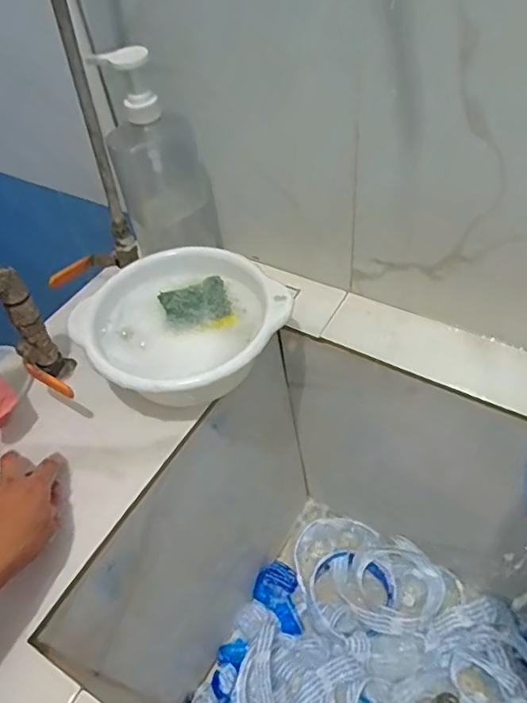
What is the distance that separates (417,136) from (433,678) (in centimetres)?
69.3

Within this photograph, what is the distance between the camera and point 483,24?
420 mm

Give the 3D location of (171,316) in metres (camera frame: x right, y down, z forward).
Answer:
(-0.102, -0.038, 0.608)

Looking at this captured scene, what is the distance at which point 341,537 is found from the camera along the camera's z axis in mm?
902

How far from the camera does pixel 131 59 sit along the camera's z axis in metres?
0.524

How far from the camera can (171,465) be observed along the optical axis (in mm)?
566

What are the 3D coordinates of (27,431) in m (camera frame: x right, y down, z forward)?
(-0.258, 0.087, 0.601)

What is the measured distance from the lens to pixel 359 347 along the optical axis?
2.095 feet

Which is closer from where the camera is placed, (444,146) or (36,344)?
(444,146)

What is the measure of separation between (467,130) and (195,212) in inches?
12.74

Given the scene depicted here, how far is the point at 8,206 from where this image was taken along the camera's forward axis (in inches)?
61.41

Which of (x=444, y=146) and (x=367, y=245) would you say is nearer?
(x=444, y=146)

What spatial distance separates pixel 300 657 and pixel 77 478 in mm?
448

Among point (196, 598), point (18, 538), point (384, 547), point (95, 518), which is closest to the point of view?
point (18, 538)

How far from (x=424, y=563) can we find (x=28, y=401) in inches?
24.59

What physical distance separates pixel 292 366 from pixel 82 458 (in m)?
0.284

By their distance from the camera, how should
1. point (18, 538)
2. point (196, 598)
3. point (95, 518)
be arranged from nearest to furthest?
point (18, 538) < point (95, 518) < point (196, 598)

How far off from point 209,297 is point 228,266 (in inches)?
1.97

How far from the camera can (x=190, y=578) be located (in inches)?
26.89

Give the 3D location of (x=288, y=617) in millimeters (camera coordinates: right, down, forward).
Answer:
(37, 392, 810)

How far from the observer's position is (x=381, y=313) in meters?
0.656

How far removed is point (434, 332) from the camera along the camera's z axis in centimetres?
62.8
